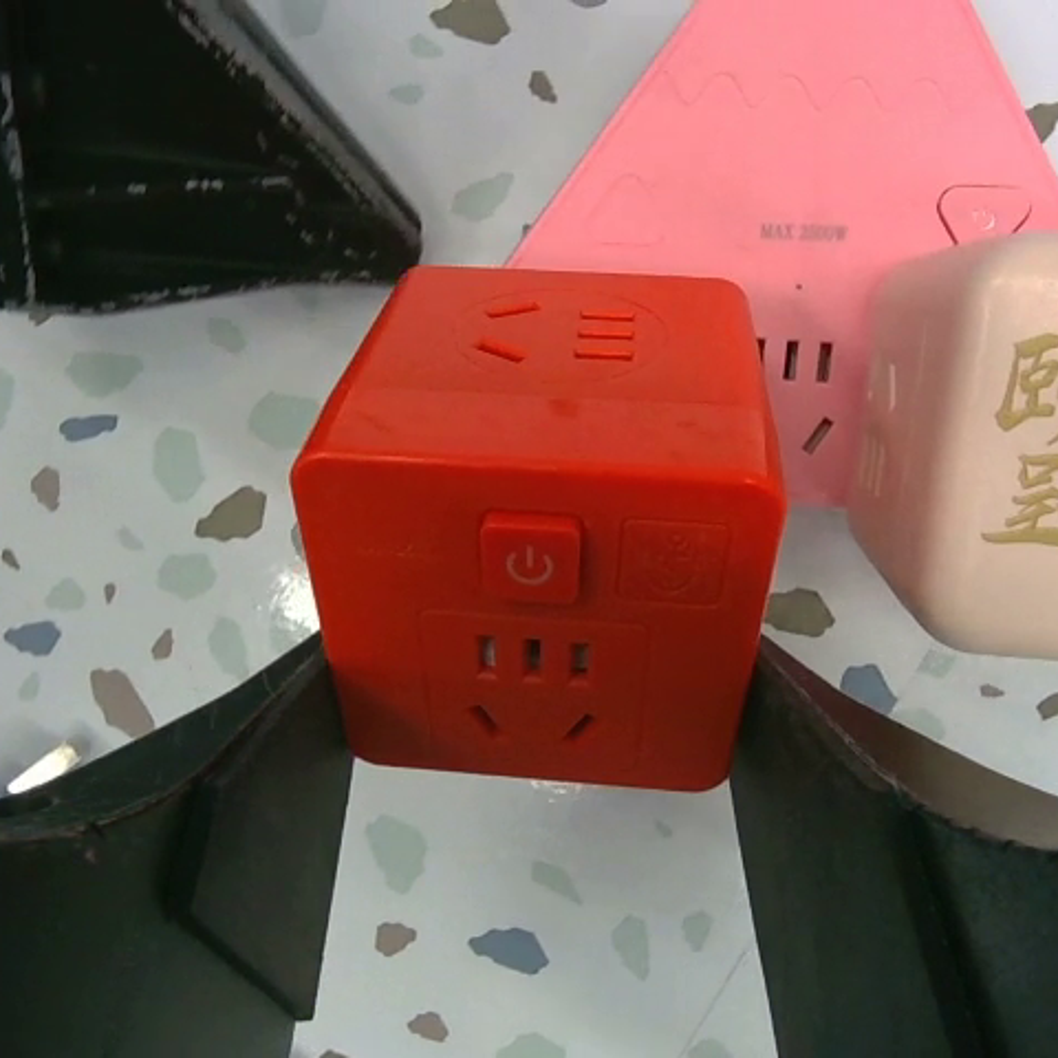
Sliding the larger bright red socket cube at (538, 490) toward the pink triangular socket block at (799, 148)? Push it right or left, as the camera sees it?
right

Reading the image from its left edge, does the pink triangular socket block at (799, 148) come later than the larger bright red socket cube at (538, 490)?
yes

